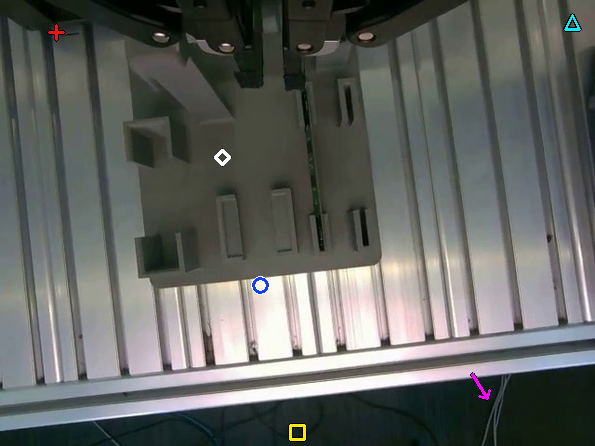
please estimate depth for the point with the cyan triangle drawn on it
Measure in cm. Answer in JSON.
{"value_cm": 33}
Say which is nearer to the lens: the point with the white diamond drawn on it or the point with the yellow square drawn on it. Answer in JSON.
{"value": "point with the white diamond drawn on it"}
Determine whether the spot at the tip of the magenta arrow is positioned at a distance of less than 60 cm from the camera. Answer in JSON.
{"value": false}
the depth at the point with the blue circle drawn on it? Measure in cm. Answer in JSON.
{"value_cm": 33}
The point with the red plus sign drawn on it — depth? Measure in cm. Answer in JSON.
{"value_cm": 34}
